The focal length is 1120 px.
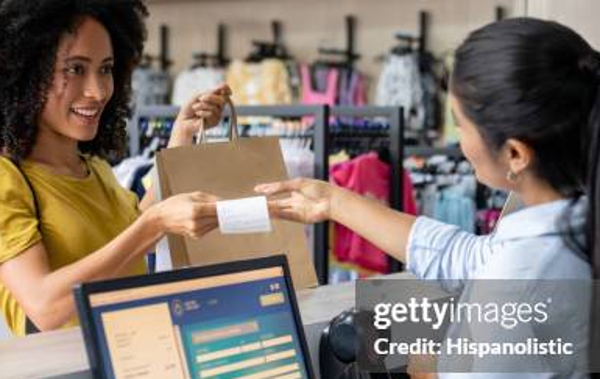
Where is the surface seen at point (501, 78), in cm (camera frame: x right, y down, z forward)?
(26, -14, 146)

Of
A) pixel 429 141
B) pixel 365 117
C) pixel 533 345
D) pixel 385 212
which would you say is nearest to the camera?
pixel 533 345

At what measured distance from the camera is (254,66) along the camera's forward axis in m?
8.88

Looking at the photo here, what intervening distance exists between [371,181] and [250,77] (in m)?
3.99

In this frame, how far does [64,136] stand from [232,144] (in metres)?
0.36

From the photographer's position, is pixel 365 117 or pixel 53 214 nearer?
pixel 53 214

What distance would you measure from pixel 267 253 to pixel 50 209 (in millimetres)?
519

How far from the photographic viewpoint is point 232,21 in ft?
30.5

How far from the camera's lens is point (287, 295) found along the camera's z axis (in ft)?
6.32

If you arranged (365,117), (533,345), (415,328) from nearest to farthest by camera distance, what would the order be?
(533,345)
(415,328)
(365,117)

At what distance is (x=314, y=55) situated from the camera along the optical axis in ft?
29.2

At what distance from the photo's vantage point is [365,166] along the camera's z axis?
5.04 metres

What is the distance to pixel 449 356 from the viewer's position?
1.55m

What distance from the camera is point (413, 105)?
8.16m

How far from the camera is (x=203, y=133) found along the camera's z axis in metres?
2.49

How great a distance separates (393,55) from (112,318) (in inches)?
270

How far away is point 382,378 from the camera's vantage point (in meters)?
2.07

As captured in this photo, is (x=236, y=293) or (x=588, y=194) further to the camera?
(x=236, y=293)

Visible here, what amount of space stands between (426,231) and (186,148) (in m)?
0.70

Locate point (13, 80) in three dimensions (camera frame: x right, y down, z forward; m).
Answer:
(-0.59, -0.22, 2.29)

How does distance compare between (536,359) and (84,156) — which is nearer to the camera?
(536,359)

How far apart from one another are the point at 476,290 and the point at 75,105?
111 centimetres

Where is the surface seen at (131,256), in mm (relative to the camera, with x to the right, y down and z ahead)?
(-306, 122, 2033)
